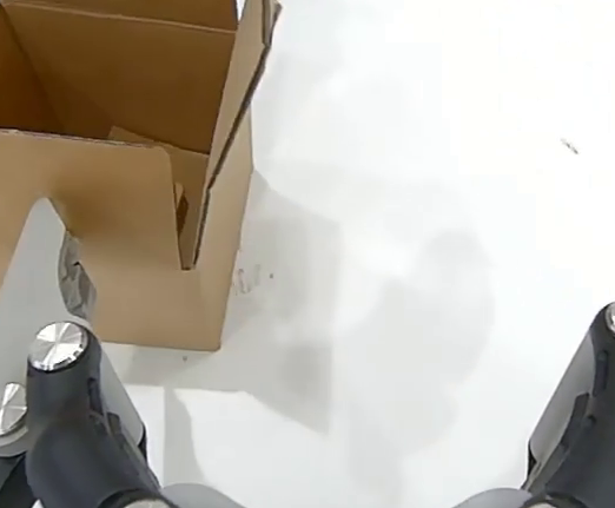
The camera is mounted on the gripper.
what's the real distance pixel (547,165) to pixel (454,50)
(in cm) Roughly 7.9 cm
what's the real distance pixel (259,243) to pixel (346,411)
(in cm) Roughly 7.1 cm
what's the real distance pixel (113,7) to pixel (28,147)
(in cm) Roughly 7.8 cm
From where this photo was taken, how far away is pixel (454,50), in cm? Roughly 28.1 cm
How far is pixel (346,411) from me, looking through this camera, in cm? Roughly 21.0 cm
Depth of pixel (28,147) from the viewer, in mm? Roughly 113 mm
